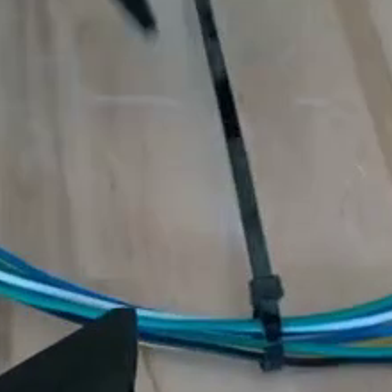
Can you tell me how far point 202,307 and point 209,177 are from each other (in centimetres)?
4.0

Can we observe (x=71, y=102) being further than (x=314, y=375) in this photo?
Yes

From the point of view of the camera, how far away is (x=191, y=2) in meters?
0.20

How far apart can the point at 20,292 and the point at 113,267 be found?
25 mm

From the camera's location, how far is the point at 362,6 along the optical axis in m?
0.20

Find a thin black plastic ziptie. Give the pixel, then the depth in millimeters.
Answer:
(237, 155), 176 millimeters

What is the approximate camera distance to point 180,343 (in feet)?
0.48

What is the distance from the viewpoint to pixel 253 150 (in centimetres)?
17.7

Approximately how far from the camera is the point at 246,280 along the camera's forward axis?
0.520 ft

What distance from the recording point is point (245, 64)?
0.19 meters

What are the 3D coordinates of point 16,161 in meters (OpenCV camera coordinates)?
(-0.052, -0.010, 0.174)

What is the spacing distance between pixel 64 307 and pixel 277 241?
6.1 centimetres

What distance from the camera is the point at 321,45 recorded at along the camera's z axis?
0.639 ft

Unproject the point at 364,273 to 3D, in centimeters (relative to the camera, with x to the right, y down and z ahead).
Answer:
(4.8, 2.2, 15.9)

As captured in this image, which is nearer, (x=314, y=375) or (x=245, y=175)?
(x=314, y=375)

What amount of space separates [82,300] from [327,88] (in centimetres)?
10.3

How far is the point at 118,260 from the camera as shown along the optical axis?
6.32 inches
